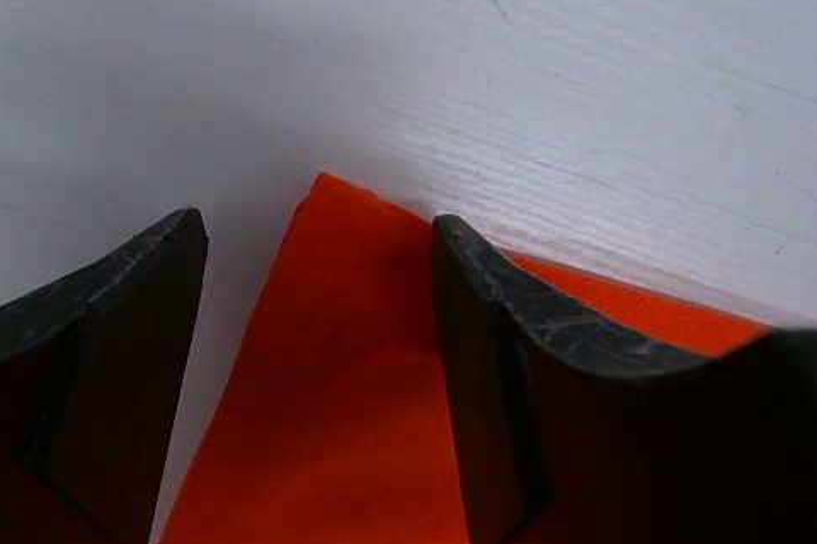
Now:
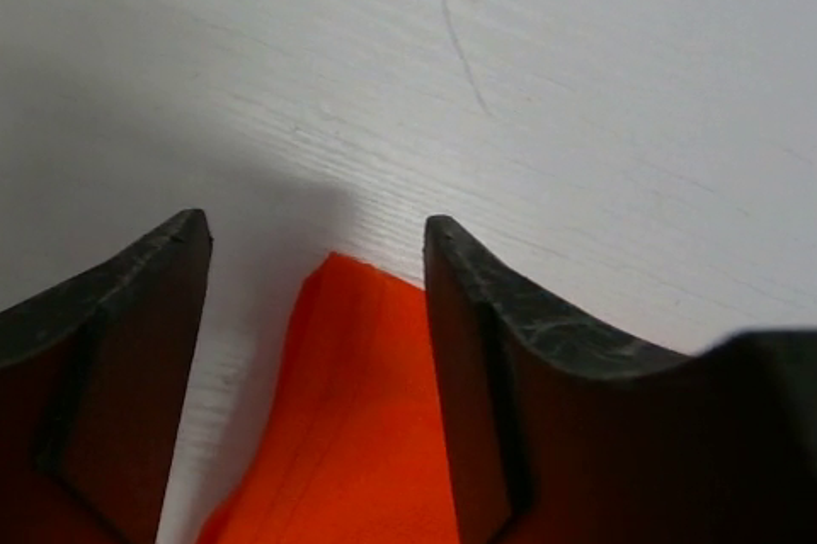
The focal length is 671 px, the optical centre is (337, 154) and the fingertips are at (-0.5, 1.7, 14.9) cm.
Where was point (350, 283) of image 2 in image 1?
[344, 210]
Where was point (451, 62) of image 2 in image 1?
out of view
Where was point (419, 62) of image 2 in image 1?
out of view
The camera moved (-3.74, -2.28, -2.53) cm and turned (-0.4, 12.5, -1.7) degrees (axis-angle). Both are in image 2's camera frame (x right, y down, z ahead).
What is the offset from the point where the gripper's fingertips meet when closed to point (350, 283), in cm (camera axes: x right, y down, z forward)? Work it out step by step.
Match in image 1: (344, 210)
Lens distortion: small
Without the rotation = (344, 210) rotated by (0.4, -12.5, 1.7) degrees = (194, 204)
Shift in x = 194 - 350 = -156 px
Pixels from centre = 194 - 337 = -143 px
Depth = (focal length * move right - pixels from centre * move ahead) / shift = (671 * (-3.74) - (-143) * (-2.53)) / (-156) = (-2509.54 - 361.79) / (-156) = -2871.33 / (-156) = 18.4 cm
Right of the camera = (x - centre x) * depth / focal length = (350 - 337) * 18.4 / 671 = 0.4 cm
Down from the camera = (y - centre y) * depth / focal length = (283 - 154) * 18.4 / 671 = 3.5 cm
From the fingertips = (right, down, depth) - fingertips = (0.4, 3.5, 18.4) - (-0.5, 1.7, 14.9) = (0.9, 1.8, 3.5) cm
Is that point where the fingertips would close? no
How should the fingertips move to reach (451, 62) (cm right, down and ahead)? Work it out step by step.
Match in image 1: out of view, so can't triangulate
Depth ≈ 18.7 cm
Right of the camera = (x - centre x) * depth / focal length = (451 - 337) * 18.7 / 671 = 3.2 cm
Down from the camera = (y - centre y) * depth / focal length = (62 - 154) * 18.7 / 671 = -2.6 cm
From the fingertips = (right, down, depth) - fingertips = (3.2, -2.6, 18.7) - (-0.5, 1.7, 14.9) = (3.7, -4.3, 3.8) cm
Is that point where the fingertips would close? no
